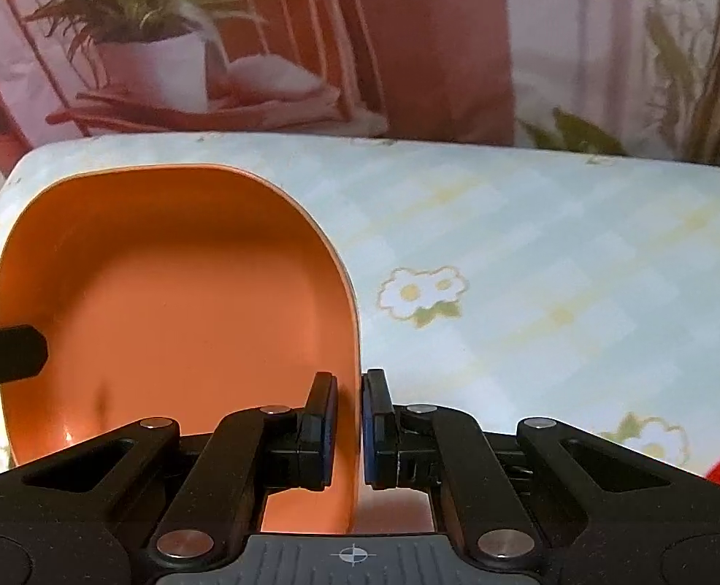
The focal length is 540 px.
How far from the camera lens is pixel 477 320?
0.880 ft

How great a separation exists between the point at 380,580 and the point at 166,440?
0.150ft

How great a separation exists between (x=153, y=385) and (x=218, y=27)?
34.8 cm

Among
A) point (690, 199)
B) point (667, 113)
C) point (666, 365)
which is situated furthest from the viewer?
point (667, 113)

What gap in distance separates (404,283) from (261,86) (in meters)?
0.261

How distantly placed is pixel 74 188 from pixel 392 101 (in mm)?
322

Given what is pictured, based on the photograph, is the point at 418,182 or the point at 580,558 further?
the point at 418,182

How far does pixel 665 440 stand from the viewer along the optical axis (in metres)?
0.209

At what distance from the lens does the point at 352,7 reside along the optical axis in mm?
361

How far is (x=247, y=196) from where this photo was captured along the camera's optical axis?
0.158m

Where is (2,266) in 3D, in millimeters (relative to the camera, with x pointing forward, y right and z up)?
(157, -122, 7)

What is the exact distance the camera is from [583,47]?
1.060ft

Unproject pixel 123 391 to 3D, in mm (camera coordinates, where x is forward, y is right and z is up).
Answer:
(172, -80, -35)

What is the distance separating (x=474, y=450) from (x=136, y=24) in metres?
0.488

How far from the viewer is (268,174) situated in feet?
1.217

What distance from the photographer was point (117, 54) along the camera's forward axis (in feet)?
1.530

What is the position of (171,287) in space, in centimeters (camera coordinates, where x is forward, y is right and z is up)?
(17.7, -6.4, 0.1)

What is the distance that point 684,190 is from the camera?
0.950 feet

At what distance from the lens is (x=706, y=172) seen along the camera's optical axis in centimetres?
29.9

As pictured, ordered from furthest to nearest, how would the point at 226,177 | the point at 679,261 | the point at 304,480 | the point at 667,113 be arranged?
the point at 667,113 → the point at 679,261 → the point at 226,177 → the point at 304,480

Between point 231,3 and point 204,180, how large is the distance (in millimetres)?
306

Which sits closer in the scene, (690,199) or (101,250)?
(101,250)

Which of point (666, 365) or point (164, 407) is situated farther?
point (666, 365)
